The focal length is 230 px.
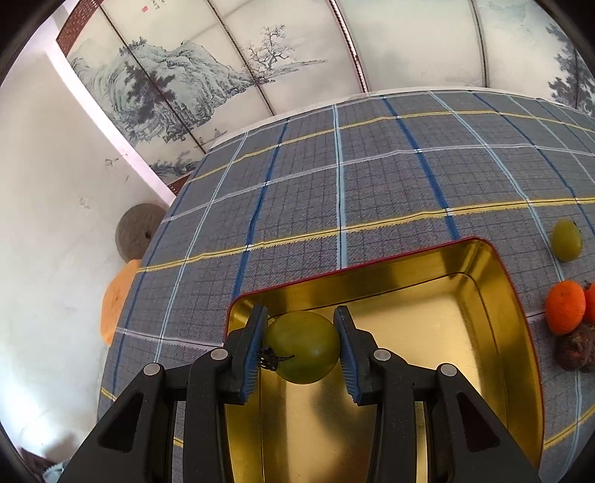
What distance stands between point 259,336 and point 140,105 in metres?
1.474

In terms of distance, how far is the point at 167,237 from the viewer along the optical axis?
34.0 cm

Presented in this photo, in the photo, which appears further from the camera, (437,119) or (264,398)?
(437,119)

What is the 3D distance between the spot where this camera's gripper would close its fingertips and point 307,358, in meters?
0.043

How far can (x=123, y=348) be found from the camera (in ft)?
0.781

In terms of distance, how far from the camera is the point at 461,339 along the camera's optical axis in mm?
119

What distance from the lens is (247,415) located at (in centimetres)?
12.5

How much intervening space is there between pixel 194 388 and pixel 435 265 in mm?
145

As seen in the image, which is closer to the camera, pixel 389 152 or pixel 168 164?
pixel 389 152

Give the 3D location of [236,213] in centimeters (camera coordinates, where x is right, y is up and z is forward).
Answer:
(-8.2, 5.2, 29.4)

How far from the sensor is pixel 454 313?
0.130 meters

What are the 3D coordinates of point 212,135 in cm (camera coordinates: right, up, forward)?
(-47.5, 64.3, 108.7)

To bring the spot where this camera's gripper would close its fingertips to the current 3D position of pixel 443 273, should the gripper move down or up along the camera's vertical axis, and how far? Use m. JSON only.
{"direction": "up", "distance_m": 0.019}

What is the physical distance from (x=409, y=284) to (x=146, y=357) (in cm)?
29.4

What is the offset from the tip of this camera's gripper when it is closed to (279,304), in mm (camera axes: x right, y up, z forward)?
(-13, -2, 28)

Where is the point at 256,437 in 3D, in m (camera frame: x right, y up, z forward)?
(-0.030, -0.133, 0.122)

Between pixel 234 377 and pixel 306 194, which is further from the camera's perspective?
pixel 306 194

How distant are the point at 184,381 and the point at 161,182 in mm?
1738

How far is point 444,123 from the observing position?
0.818ft

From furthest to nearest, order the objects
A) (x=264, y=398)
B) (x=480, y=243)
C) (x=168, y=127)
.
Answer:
(x=168, y=127) → (x=264, y=398) → (x=480, y=243)

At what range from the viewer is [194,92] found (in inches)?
33.69

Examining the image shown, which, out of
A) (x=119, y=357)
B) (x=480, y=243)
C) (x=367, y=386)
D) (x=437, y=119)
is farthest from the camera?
(x=437, y=119)

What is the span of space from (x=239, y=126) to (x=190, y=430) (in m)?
1.244

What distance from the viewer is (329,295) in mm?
154

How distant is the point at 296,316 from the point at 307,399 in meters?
0.085

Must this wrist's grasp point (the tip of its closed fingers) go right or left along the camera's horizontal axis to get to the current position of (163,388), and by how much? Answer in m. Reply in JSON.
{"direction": "left", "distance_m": 0.046}

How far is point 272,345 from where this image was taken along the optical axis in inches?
3.74
